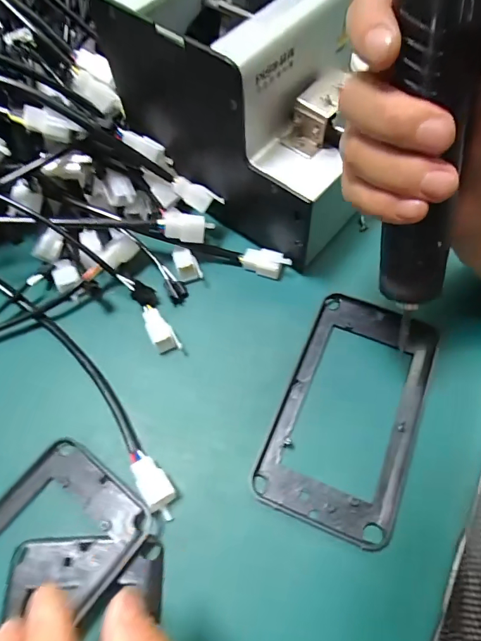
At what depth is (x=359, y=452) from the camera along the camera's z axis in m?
0.269

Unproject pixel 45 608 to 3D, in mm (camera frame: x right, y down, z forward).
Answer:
(-75, 112, 165)

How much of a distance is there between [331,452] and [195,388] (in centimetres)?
10.2

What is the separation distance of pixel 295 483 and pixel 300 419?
41mm

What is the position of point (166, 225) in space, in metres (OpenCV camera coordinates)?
(-0.055, -0.070, 0.320)

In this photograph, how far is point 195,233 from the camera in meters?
0.322

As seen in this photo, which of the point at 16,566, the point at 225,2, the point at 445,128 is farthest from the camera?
the point at 225,2

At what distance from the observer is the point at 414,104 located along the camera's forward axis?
163 millimetres

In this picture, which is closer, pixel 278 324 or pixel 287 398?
pixel 287 398

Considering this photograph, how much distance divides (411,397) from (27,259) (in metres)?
0.315

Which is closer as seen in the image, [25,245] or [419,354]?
[419,354]

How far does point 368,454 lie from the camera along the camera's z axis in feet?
0.880

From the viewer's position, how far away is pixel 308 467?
0.265 meters

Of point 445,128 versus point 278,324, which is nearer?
point 445,128

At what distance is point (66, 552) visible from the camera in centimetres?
24.5

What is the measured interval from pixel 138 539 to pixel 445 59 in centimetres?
27.9

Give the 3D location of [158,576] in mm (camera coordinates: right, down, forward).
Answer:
(-46, 147, 240)

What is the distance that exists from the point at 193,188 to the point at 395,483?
24.9cm

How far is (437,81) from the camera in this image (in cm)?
16.3

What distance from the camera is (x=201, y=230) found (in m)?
0.322

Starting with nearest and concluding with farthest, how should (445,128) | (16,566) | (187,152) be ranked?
1. (445,128)
2. (16,566)
3. (187,152)

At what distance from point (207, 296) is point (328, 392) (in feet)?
0.390

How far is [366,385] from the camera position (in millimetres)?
289
